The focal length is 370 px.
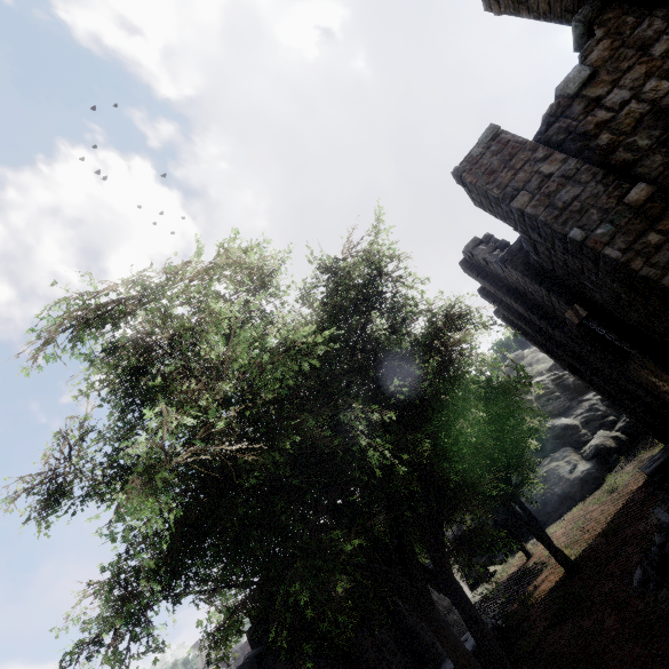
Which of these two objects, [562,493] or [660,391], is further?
[562,493]

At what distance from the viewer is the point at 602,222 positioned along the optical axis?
651cm

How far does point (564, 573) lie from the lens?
16.1 meters

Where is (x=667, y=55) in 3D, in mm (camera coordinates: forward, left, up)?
(6796, -6297, 5272)

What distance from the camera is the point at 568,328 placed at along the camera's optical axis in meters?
5.78

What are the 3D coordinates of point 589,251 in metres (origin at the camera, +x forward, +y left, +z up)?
(6.69, -4.76, 1.55)

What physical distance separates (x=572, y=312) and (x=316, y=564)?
216 inches

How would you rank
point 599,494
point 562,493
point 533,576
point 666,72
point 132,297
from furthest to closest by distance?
point 562,493 → point 599,494 → point 533,576 → point 666,72 → point 132,297

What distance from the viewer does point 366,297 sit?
7970mm

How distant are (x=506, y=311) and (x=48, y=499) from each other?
21194 mm

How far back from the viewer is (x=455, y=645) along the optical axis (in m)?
6.82

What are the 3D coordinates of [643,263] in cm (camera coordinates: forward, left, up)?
(603, -521, 119)

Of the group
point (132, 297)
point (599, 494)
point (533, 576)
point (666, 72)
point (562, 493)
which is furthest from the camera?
point (562, 493)

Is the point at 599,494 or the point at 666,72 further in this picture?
the point at 599,494

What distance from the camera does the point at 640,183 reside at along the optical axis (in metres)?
6.26

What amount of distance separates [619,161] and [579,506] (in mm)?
24892

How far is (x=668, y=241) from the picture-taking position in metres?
5.91

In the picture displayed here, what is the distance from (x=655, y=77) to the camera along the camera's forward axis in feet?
22.4

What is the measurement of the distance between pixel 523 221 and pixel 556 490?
27.7 meters

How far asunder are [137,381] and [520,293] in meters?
15.5

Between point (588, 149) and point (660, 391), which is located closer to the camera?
point (660, 391)

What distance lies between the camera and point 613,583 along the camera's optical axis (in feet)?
39.9

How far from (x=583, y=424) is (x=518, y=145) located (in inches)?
1238
